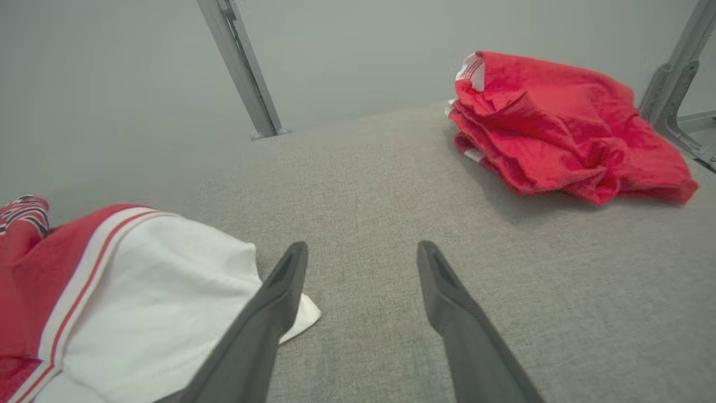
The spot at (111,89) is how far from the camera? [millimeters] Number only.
591
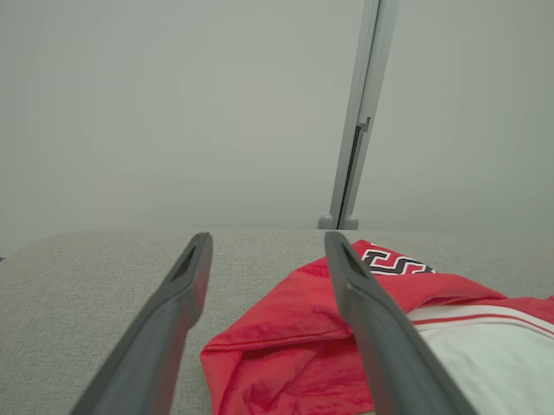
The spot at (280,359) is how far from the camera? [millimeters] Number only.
194
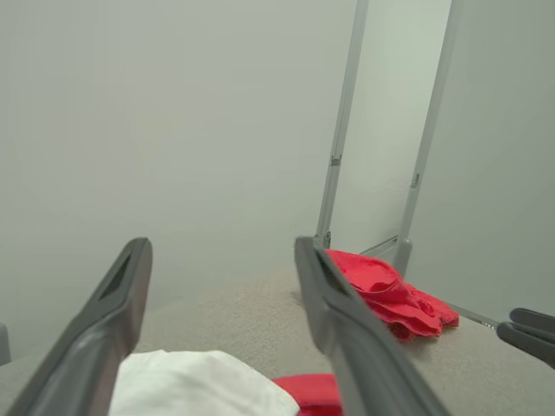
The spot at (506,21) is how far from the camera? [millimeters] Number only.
1024
